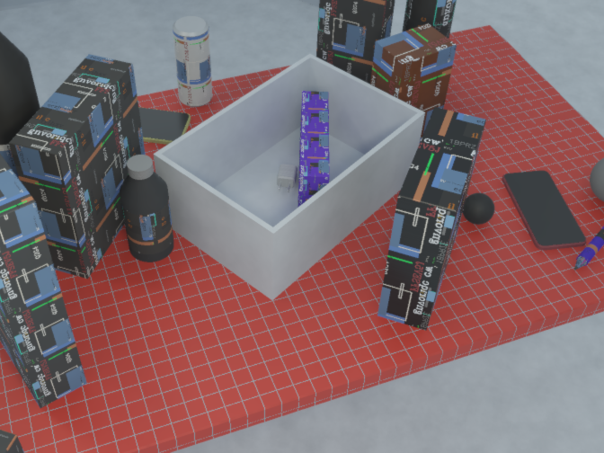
**Could you estimate how far the marker @ x=597, y=243 is from the camera?**
1049 millimetres.

**Say which is nearer to the lens: the bottle @ x=146, y=211 or the plug @ x=287, y=176.**
The bottle.

**Need depth of the surface at x=44, y=399 from the camera.**
858 millimetres.

**please estimate depth for the surface at x=191, y=79**
1200 millimetres.

**3200 millimetres: is the surface at x=251, y=65 farther than that from the camera?**
No.

**camera to the surface at x=178, y=22 distance pls**
1165 millimetres.

**How far away from the viewer does the surface at x=172, y=96 sit?**
1259 millimetres.

**At what distance from the camera does the surface at x=232, y=233 appear?**
957 millimetres.

